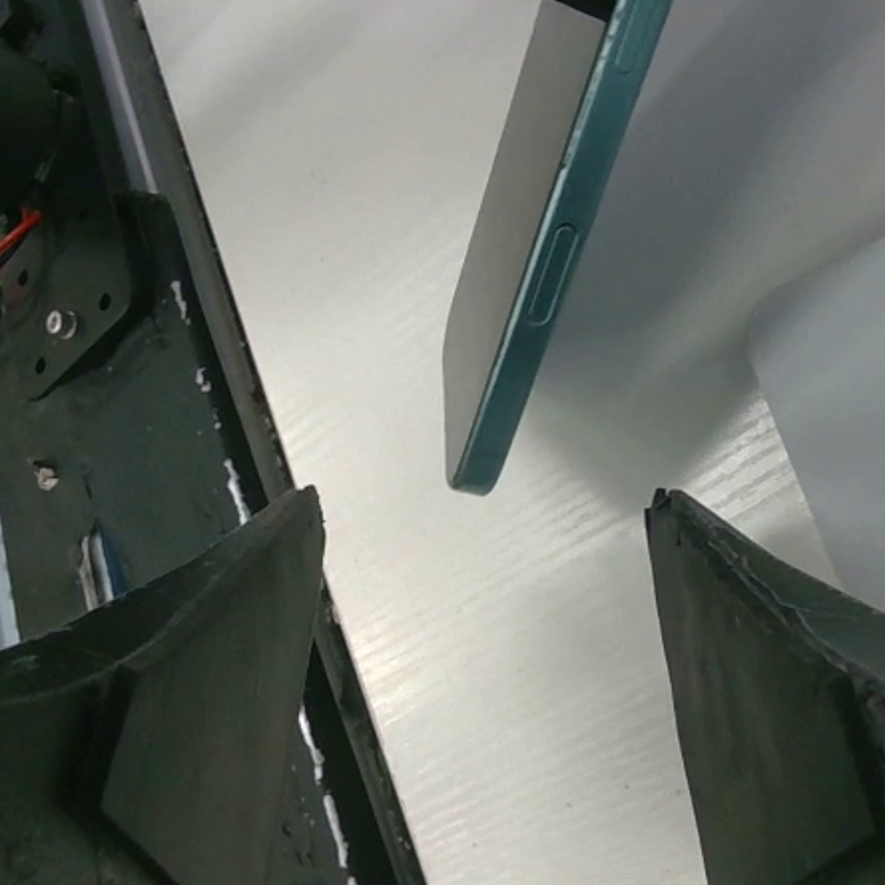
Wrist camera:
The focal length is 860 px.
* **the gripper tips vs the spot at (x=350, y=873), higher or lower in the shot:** higher
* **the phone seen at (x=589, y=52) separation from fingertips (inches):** 3
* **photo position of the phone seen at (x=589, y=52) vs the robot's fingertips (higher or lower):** higher
